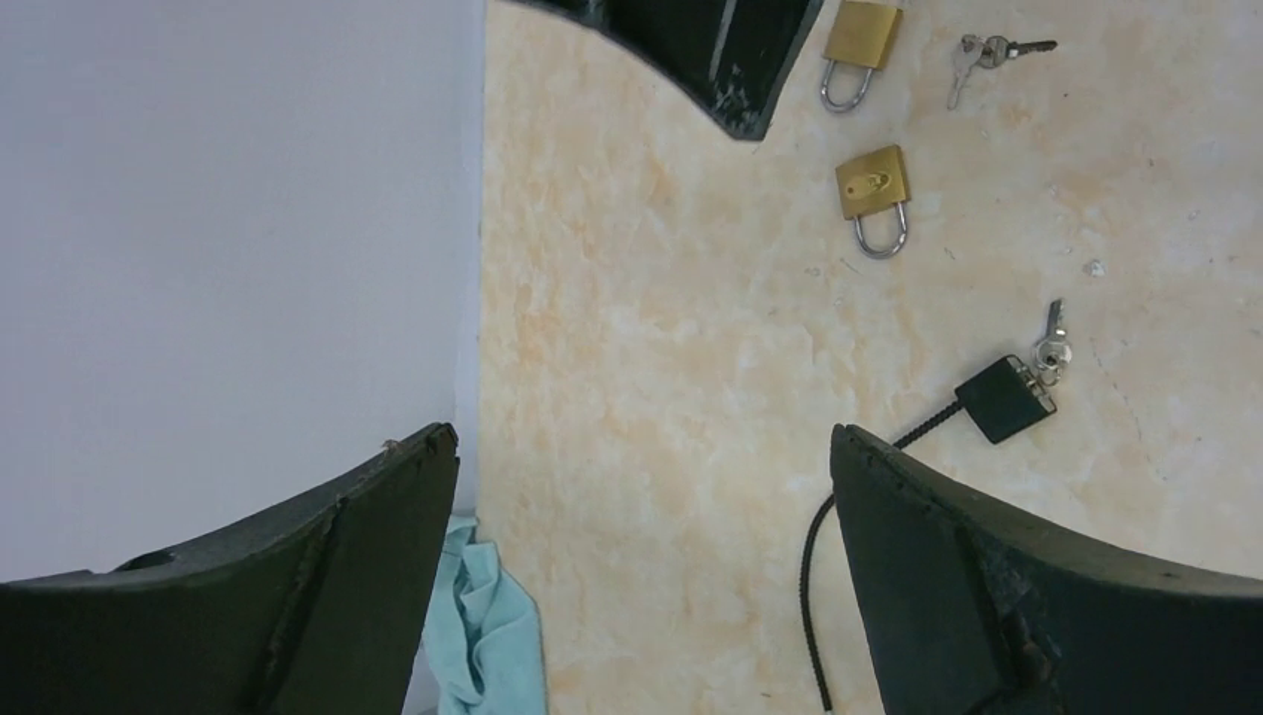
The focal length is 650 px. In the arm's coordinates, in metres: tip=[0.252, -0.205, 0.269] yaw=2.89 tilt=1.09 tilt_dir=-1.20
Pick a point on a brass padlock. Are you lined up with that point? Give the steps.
Brass padlock: pixel (848, 51)
Where the gripper would land if lowered straight down: (1011, 378)
Gap right in the image ≈ -0.090 m
Gap up in the image ≈ 0.177 m
Image right, in the arm's axes = (cos(yaw), sin(yaw)) = (cos(2.89), sin(2.89)) = (-0.969, 0.249)
Image up, in the arm's axes = (-sin(yaw), cos(yaw)) = (-0.249, -0.969)
Move = gap right × image right + gap up × image up = -0.090 × (-0.969, 0.249) + 0.177 × (-0.249, -0.969) = (0.043, -0.194) m
Goal = tip + move = (0.252, -0.205) + (0.043, -0.194) = (0.295, -0.399) m
Length of the move = √(0.043² + (-0.194)²) = 0.199 m
Lined up (within 0.02 m)? 0.199 ≥ 0.02, so no
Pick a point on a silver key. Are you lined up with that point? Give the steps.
Silver key: pixel (1055, 353)
Where the gripper would land if lowered straight down: (1011, 378)
Gap right in the image ≈ 0.013 m
Gap up in the image ≈ 0.011 m
Image right, in the arm's axes = (cos(yaw), sin(yaw)) = (cos(2.89), sin(2.89)) = (-0.969, 0.249)
Image up, in the arm's axes = (-sin(yaw), cos(yaw)) = (-0.249, -0.969)
Move = gap right × image right + gap up × image up = 0.013 × (-0.969, 0.249) + 0.011 × (-0.249, -0.969) = (-0.015, -0.007) m
Goal = tip + move = (0.252, -0.205) + (-0.015, -0.007) = (0.237, -0.212) m
Length of the move = √((-0.015)² + (-0.007)²) = 0.017 m
Lined up (within 0.02 m)? 0.017 < 0.02, so yes
